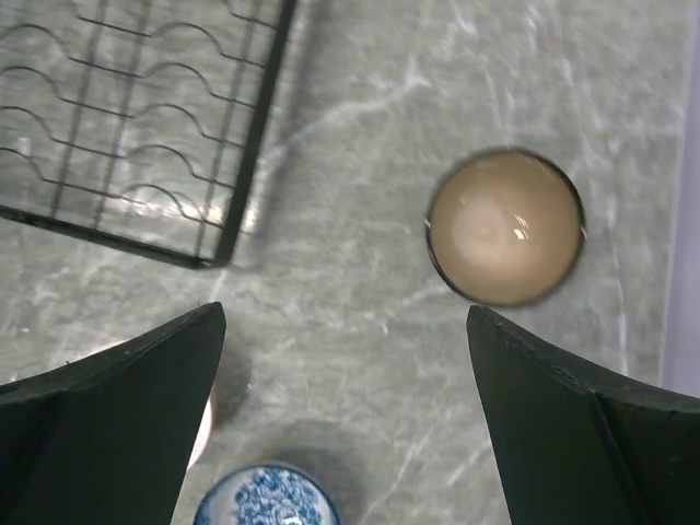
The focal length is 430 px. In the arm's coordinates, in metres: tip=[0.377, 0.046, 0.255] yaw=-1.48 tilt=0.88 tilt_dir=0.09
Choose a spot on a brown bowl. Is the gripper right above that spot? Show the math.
Brown bowl: pixel (505, 226)
Where the gripper would land: (355, 281)
Error right in the image ≈ 0.127 m
Error up in the image ≈ 0.048 m
Image right, in the arm's axes = (cos(yaw), sin(yaw)) = (cos(-1.48), sin(-1.48)) = (0.091, -0.996)
Image up, in the arm's axes = (-sin(yaw), cos(yaw)) = (0.996, 0.091)
Move = error right · image right + error up · image up = 0.127 · (0.091, -0.996) + 0.048 · (0.996, 0.091) = (0.059, -0.122) m
Target = tip + move = (0.377, 0.046) + (0.059, -0.122) = (0.436, -0.076) m
Distance to move = √(0.059² + (-0.122)²) = 0.136 m
Lined up (within 0.02 m)? 0.136 ≥ 0.02, so no
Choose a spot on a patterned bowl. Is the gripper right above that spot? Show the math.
Patterned bowl: pixel (265, 498)
Where the gripper would land: (355, 281)
Error right in the image ≈ -0.082 m
Error up in the image ≈ -0.195 m
Image right, in the arm's axes = (cos(yaw), sin(yaw)) = (cos(-1.48), sin(-1.48)) = (0.091, -0.996)
Image up, in the arm's axes = (-sin(yaw), cos(yaw)) = (0.996, 0.091)
Move = error right · image right + error up · image up = -0.082 · (0.091, -0.996) + (-0.195) · (0.996, 0.091) = (-0.202, 0.064) m
Target = tip + move = (0.377, 0.046) + (-0.202, 0.064) = (0.175, 0.110) m
Distance to move = √((-0.202)² + 0.064²) = 0.212 m
Lined up (within 0.02 m)? 0.212 ≥ 0.02, so no
